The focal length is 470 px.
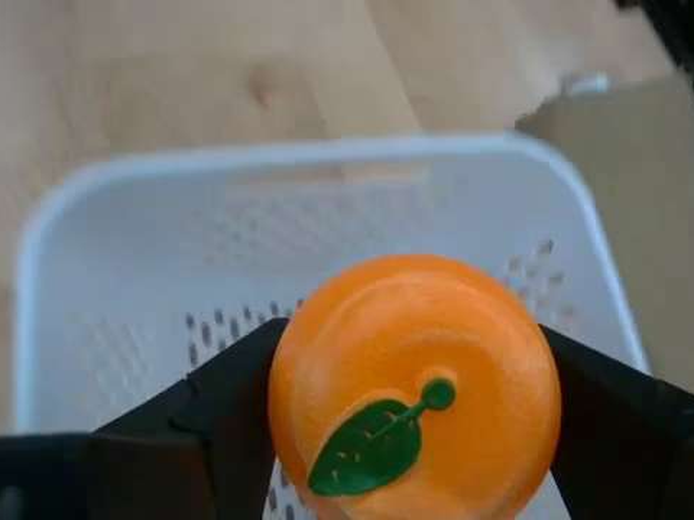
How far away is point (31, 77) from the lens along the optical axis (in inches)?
7.78

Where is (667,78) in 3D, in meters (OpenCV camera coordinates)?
(0.171, -0.097, 0.241)

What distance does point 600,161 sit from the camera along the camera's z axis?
21.9 centimetres

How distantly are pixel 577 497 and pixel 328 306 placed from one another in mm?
56

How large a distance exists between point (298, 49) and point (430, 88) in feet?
0.221

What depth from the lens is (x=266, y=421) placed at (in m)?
0.082

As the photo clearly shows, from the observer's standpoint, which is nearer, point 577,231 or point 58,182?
point 577,231

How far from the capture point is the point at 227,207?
136mm

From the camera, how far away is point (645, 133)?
227mm

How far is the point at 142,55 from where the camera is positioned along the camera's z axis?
0.210 meters

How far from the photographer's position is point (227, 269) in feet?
0.571

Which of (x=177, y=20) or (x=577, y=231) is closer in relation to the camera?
(x=577, y=231)

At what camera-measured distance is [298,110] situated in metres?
0.217

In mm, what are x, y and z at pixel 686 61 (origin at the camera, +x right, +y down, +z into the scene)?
(198, -116, 263)

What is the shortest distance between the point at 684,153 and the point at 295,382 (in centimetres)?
25.1

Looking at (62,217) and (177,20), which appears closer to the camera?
(62,217)

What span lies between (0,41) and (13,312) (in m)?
0.116

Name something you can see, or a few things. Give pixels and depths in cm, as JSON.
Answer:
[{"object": "orange ball", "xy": [408, 382], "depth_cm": 7.1}]
